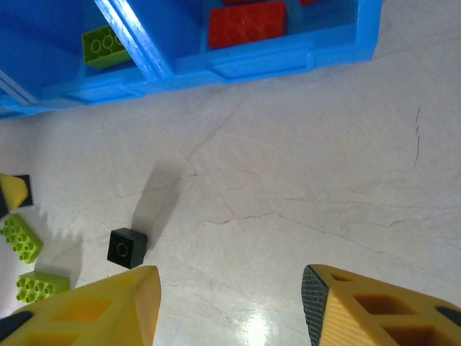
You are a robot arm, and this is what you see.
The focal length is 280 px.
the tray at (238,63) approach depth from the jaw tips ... 5.9 inches
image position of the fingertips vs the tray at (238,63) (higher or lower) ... lower
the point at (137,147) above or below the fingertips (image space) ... above
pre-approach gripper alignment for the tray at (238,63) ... 0.2 inches to the right, 2.1 inches up
